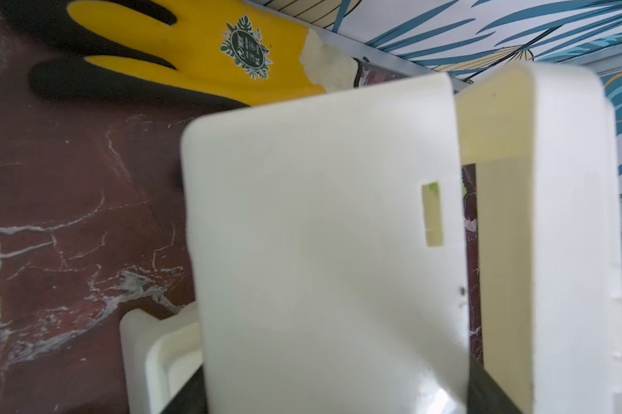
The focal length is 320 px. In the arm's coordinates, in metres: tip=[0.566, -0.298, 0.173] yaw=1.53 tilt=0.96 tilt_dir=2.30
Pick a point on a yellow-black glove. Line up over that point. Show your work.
Yellow-black glove: at (172, 40)
Spot straight below the gripper: (338, 362)
Gap right in the image ≈ -0.013 m
Gap up in the image ≈ 0.144 m
Image right, in the arm's axes = (cos(yaw), sin(yaw)) = (cos(1.53), sin(1.53)) = (0.041, 0.999)
Image up, in the arm's axes = (-sin(yaw), cos(yaw)) = (-0.999, 0.041)
Move = gap right * image right + gap up * image up = -0.013 * (0.041, 0.999) + 0.144 * (-0.999, 0.041) = (-0.144, -0.007) m
Goal = tip + move = (0.566, -0.298) + (-0.144, -0.007) = (0.422, -0.305) m
Length of the move = sqrt((-0.144)^2 + (-0.007)^2) = 0.144 m
Lined up to begin with (within 0.02 m)? 0.144 >= 0.02, so no
